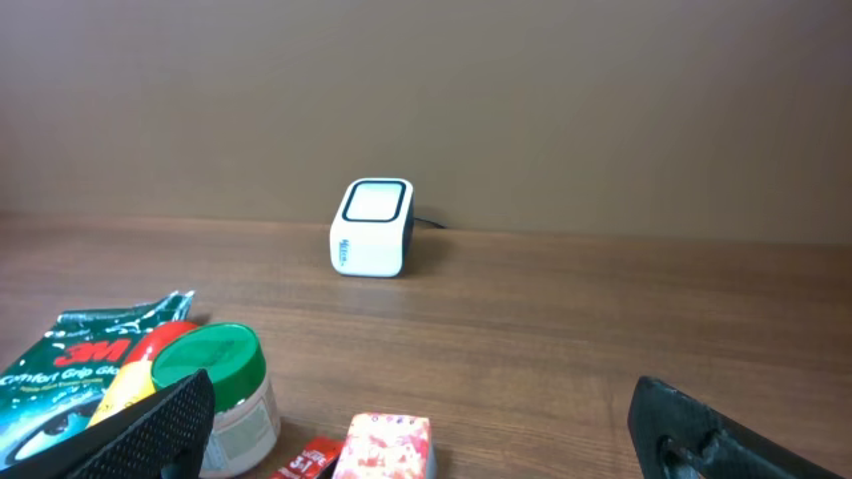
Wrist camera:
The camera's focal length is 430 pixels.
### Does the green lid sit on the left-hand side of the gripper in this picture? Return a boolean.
True

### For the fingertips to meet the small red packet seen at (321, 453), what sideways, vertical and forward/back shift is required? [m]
Left by 0.068 m, down by 0.178 m, forward by 0.129 m.

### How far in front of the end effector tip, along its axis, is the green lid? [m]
0.153 m.

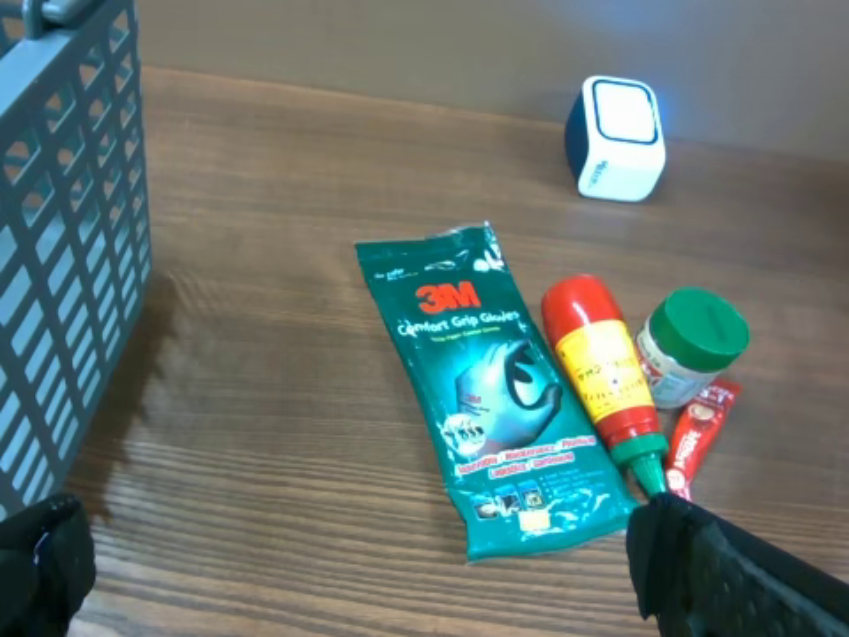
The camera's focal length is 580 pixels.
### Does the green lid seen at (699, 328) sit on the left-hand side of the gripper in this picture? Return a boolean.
False

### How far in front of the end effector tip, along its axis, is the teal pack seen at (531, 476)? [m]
0.239 m.

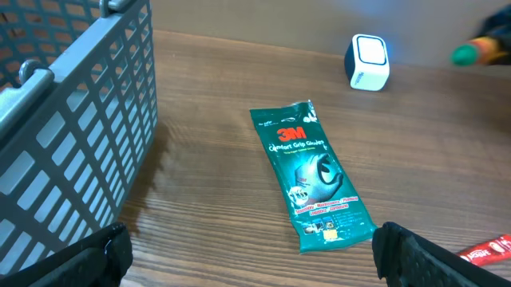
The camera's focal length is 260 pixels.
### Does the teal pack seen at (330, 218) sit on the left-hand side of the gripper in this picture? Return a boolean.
False

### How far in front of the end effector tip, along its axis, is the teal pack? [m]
0.232 m.

